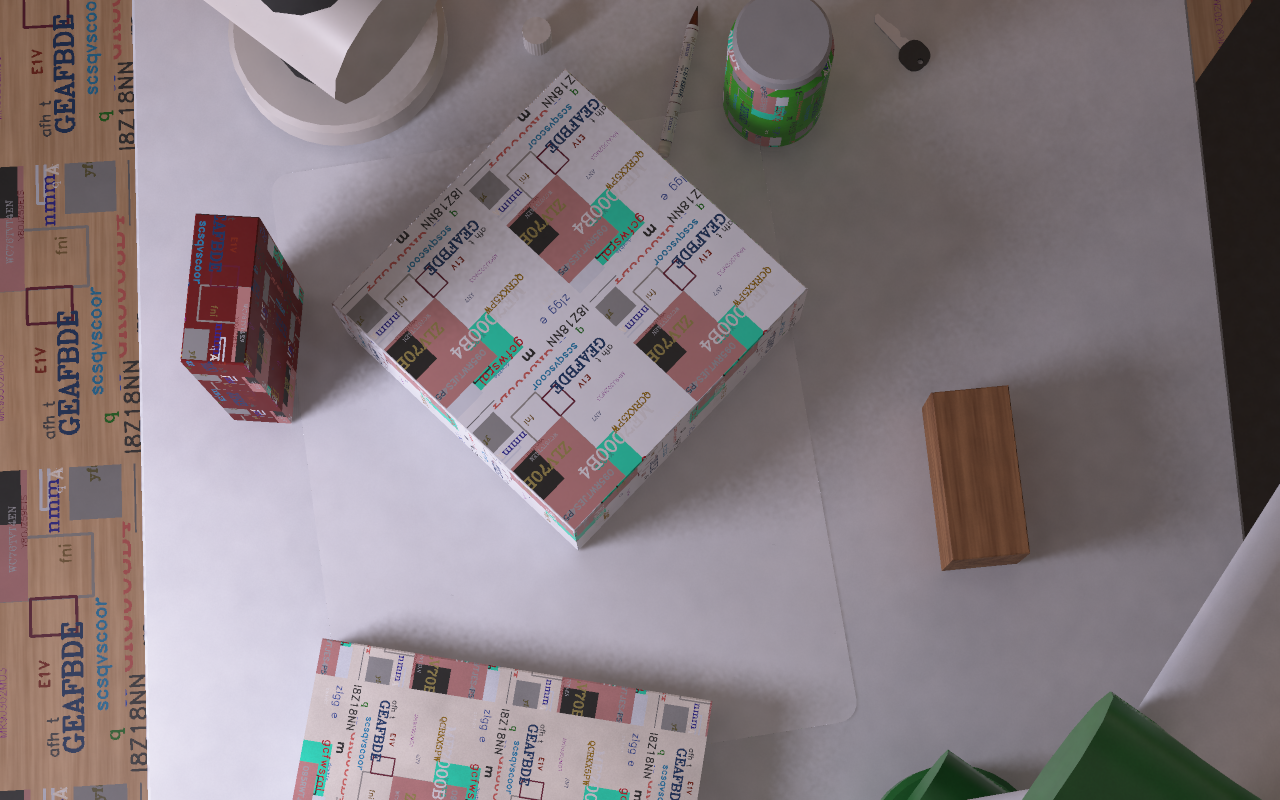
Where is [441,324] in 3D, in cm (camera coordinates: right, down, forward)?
(-12.0, -4.6, 145.8)

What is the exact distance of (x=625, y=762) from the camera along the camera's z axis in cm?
145.6

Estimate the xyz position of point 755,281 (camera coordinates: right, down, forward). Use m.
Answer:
(0.070, -0.072, 1.463)

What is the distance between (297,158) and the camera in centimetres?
156.7

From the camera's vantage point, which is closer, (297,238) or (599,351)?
(599,351)

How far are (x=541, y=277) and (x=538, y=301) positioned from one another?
0.050 ft

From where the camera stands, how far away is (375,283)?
146.3 centimetres

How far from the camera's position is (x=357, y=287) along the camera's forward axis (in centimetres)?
146.3

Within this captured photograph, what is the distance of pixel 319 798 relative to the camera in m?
1.452

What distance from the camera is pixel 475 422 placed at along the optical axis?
4.746 feet

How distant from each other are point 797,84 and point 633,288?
0.158 m

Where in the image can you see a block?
(975, 478)

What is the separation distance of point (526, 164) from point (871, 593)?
34.4 centimetres

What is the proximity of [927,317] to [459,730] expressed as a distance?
0.398m

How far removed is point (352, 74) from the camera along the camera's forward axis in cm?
144.3

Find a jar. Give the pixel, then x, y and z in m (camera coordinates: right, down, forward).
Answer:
(777, 70), at (0.083, -0.198, 1.443)

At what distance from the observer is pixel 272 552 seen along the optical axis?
4.978 feet

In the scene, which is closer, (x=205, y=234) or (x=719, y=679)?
(x=205, y=234)

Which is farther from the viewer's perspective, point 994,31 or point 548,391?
point 994,31
